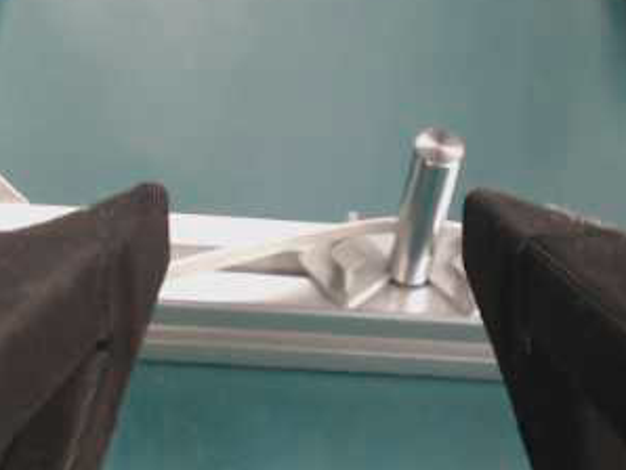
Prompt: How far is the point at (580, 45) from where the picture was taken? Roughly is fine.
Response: 18in

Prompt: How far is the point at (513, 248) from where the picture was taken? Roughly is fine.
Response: 5in

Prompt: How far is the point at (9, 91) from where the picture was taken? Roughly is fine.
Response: 17in

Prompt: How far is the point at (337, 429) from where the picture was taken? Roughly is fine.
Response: 14in

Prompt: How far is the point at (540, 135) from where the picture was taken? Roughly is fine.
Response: 17in

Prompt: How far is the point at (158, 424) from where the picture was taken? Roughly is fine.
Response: 14in

